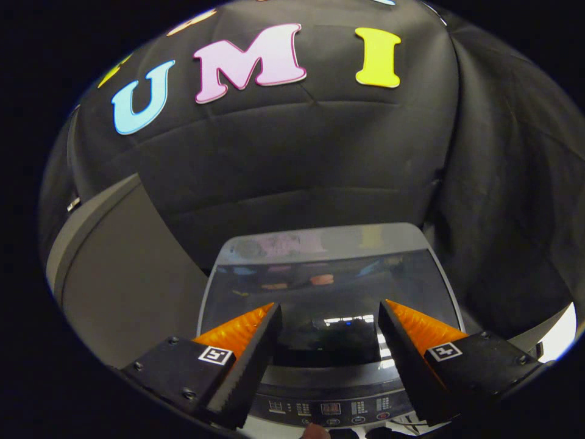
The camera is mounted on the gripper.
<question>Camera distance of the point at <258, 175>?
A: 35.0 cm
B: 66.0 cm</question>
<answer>B</answer>
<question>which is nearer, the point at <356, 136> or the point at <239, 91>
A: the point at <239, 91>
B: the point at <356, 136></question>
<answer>A</answer>
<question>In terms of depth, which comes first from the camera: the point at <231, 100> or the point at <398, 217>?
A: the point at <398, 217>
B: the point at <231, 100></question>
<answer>B</answer>
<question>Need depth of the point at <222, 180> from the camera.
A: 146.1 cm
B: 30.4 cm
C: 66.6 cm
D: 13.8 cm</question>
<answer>C</answer>
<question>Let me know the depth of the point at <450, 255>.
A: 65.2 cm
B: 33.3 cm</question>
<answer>A</answer>
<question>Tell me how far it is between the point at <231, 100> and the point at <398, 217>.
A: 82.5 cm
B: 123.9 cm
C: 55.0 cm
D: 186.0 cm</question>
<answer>A</answer>
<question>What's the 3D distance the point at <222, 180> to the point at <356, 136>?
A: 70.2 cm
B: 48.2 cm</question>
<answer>B</answer>
